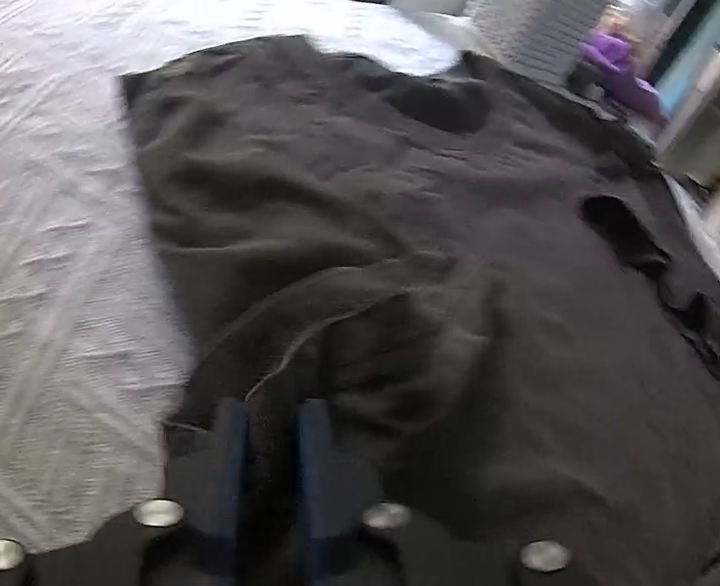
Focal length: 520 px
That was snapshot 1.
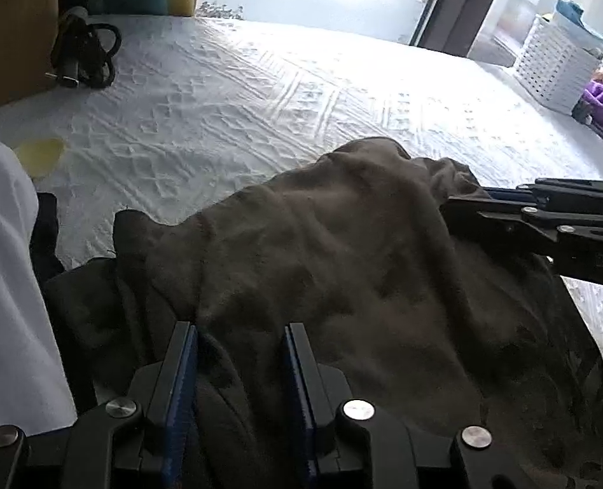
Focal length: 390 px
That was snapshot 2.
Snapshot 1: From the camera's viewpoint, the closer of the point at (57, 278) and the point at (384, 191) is the point at (57, 278).
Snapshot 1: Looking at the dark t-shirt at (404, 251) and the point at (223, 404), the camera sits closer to the point at (223, 404).
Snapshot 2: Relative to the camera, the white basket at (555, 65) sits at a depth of 44.8 centimeters.
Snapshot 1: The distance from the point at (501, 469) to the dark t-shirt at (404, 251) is 9.1 centimeters.
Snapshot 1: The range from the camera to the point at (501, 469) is 17.1 centimeters.
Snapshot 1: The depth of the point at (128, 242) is 16.0 centimeters.
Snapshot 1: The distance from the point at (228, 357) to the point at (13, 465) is 6.7 centimeters.
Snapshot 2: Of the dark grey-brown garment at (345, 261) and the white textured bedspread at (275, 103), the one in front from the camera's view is the dark grey-brown garment.
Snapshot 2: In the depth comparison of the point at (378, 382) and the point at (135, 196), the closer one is the point at (378, 382).
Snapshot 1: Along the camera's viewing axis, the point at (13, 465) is 10.3 centimeters out.
